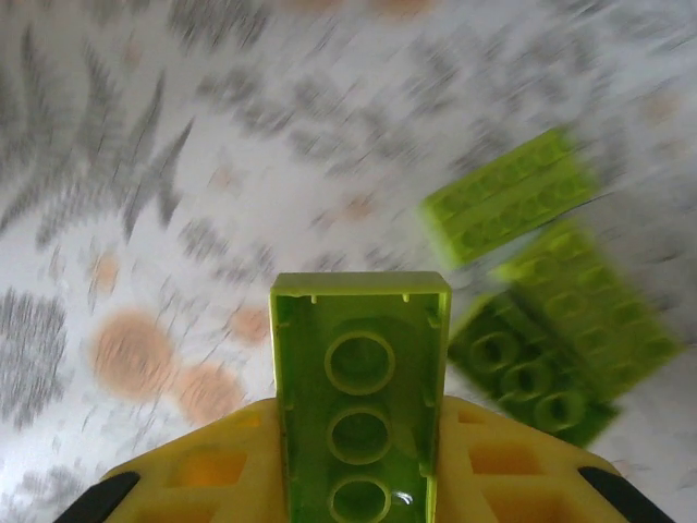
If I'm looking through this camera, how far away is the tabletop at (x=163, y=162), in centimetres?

19.4 centimetres

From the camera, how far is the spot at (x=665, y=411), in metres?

0.171 metres

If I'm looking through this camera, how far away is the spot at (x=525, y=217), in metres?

0.166 metres

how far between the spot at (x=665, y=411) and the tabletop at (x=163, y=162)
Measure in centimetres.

24.0 centimetres

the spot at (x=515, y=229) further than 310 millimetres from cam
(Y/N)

N

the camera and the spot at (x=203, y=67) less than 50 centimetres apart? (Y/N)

Y

